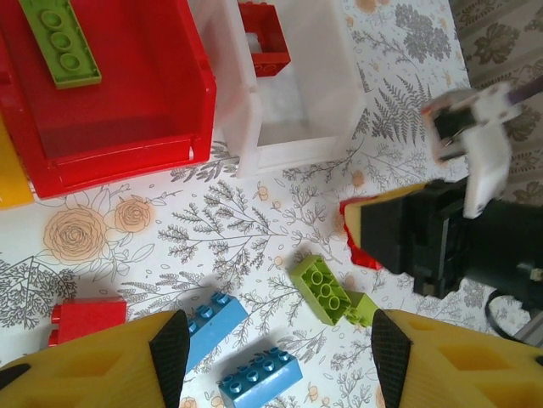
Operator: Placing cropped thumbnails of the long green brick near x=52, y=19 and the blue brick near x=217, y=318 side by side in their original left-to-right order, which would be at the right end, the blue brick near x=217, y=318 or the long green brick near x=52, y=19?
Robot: the blue brick
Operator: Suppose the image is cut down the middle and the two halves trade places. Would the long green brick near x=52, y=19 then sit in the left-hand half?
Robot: no
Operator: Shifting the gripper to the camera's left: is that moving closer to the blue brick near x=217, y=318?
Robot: yes
